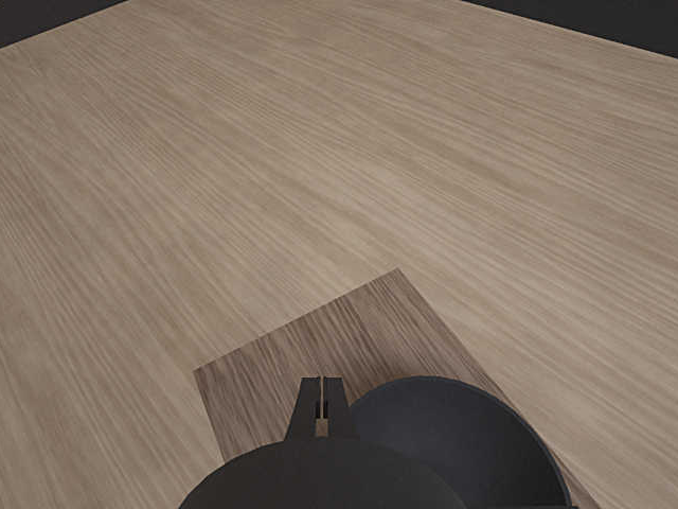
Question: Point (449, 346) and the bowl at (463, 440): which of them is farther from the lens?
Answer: point (449, 346)

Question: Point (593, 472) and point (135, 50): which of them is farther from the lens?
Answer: point (135, 50)

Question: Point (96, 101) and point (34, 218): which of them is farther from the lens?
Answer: point (96, 101)

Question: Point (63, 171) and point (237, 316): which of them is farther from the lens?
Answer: point (63, 171)

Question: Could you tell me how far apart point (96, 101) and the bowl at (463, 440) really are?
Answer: 668 mm

